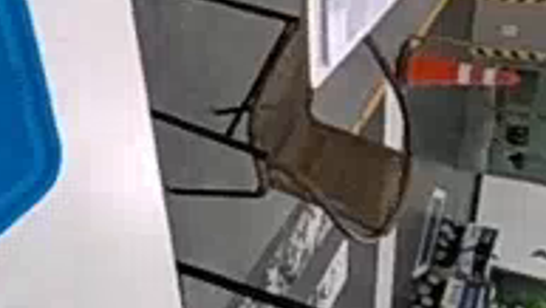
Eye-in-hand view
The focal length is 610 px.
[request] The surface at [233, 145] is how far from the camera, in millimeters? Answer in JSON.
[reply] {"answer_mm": 1598}
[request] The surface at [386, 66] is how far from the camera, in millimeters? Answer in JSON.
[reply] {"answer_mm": 1889}
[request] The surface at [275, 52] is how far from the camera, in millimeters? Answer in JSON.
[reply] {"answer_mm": 1696}
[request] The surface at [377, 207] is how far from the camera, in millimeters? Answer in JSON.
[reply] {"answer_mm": 1931}
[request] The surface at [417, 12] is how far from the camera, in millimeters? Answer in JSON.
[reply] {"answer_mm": 5455}
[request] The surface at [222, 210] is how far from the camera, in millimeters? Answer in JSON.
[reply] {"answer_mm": 2573}
